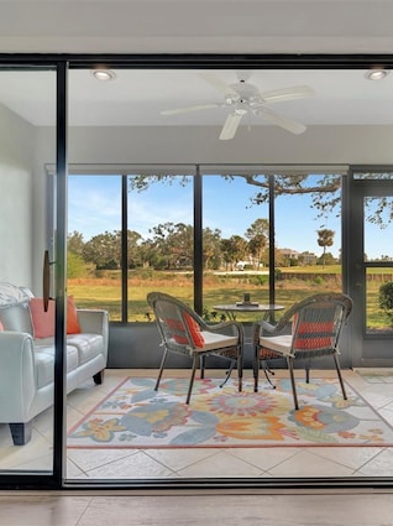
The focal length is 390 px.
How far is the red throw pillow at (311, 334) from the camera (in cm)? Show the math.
Opposite edges: (297, 335), (333, 335)
Real span ≈ 30.3 cm
Span in pixels = 333 - 297 = 36 px
Distance from the camera = focal length * real span / span in pixels = 390 * 30.3 / 36 = 328.2 cm
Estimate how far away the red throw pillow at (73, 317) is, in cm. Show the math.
Opposite edges: (73, 296), (72, 334)
Real span ≈ 34.3 cm
Span in pixels = sqrt((73 - 72)^2 + (334 - 296)^2) = 38 px
Distance from the camera = focal length * real span / span in pixels = 390 * 34.3 / 38 = 352.0 cm
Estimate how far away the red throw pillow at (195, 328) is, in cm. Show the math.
Opposite edges: (187, 313), (199, 348)
Real span ≈ 32.9 cm
Span in pixels = sqrt((199 - 187)^2 + (348 - 313)^2) = 37 px
Distance from the camera = focal length * real span / span in pixels = 390 * 32.9 / 37 = 346.8 cm
